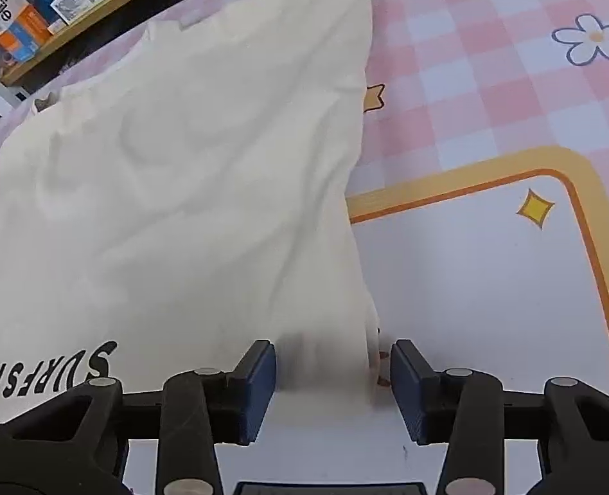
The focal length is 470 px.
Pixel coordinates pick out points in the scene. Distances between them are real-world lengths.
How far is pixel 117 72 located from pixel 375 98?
0.262 meters

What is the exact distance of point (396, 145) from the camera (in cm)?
21.6

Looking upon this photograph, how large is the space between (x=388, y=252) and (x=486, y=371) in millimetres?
63

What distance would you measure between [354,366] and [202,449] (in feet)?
0.271

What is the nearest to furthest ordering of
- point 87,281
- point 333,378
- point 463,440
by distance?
1. point 463,440
2. point 333,378
3. point 87,281

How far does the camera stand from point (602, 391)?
0.419ft

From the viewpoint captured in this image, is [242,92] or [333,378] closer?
[333,378]

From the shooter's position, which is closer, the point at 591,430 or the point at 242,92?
the point at 591,430

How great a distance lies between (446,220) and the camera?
18.5cm

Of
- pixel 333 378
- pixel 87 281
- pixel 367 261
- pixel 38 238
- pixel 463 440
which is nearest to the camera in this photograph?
pixel 463 440

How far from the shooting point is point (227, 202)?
0.233 metres

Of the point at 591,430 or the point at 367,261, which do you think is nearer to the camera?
the point at 591,430

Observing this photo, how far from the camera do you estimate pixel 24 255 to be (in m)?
0.334

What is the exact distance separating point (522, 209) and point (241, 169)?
0.136 m

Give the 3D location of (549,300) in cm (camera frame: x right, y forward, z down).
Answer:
(8.5, 15.1, 1.9)

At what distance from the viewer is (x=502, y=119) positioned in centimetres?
19.5

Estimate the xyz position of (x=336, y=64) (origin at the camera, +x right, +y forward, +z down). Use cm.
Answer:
(1.7, 24.9, -9.9)

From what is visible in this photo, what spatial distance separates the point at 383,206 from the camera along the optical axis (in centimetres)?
20.3

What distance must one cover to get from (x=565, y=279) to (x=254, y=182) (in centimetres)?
14.6

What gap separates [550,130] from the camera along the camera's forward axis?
180 mm

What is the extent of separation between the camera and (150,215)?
0.870ft

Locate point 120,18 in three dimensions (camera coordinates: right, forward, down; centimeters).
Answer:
(-22.7, 50.9, -27.5)

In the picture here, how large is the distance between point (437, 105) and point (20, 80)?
628 millimetres
